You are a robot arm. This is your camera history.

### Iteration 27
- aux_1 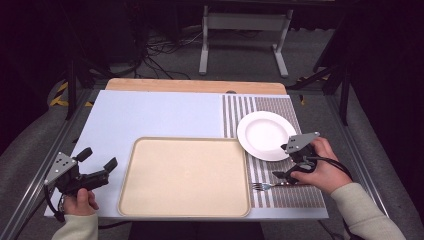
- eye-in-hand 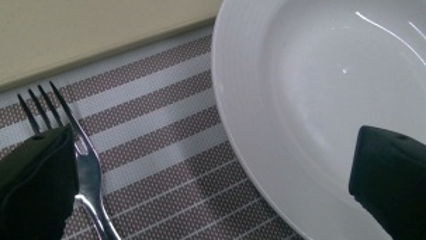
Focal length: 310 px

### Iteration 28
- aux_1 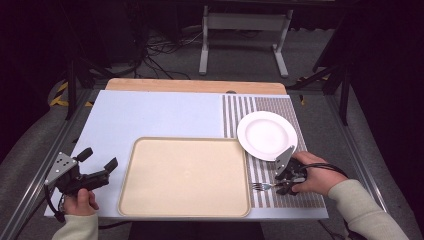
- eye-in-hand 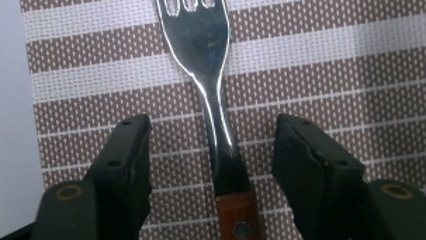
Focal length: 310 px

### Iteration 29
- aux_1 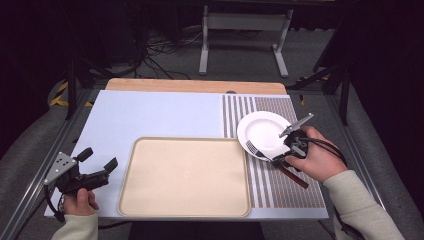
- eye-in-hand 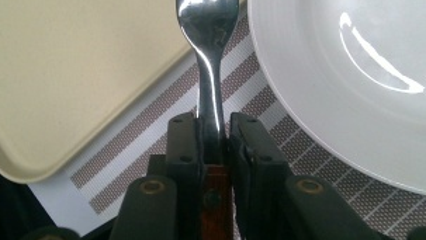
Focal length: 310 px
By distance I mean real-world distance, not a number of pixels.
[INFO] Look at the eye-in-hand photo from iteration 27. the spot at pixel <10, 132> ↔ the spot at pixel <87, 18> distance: 83 mm
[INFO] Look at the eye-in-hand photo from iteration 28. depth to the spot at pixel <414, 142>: 117 mm
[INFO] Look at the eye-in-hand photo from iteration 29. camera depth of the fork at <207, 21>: 98 mm
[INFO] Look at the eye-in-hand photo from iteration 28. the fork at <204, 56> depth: 108 mm
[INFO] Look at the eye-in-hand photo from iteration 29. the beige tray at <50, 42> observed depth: 223 mm
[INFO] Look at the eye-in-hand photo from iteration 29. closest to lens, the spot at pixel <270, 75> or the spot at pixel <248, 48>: the spot at pixel <270, 75>
